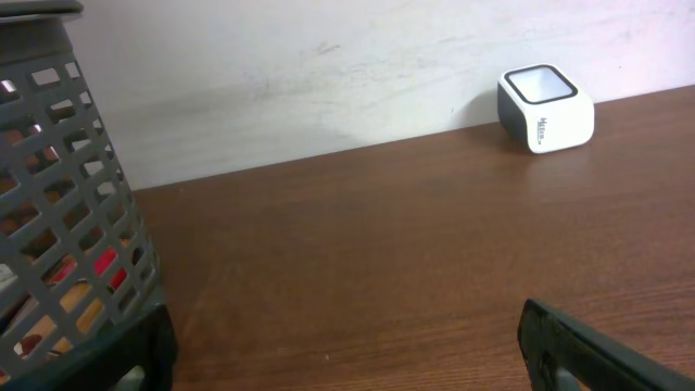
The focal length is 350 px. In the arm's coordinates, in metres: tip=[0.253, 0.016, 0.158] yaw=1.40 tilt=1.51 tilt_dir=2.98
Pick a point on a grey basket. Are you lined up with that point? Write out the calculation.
Grey basket: pixel (68, 207)
Going straight down, the gripper lands: below the image
Offset right in the image ≈ -0.214 m
Offset up in the image ≈ 0.153 m
Image right, in the arm's axes = (cos(yaw), sin(yaw)) = (cos(1.40), sin(1.40)) = (0.170, 0.985)
Image up, in the arm's axes = (-sin(yaw), cos(yaw)) = (-0.985, 0.170)
Move = offset right * image right + offset up * image up = -0.214 * (0.170, 0.985) + 0.153 * (-0.985, 0.170) = (-0.187, -0.185) m
New position = tip + move = (0.253, 0.016) + (-0.187, -0.185) = (0.066, -0.169) m
Distance to move = sqrt((-0.187)^2 + (-0.185)^2) = 0.263 m
Lined up (within 0.02 m)? 0.263 >= 0.02, so no
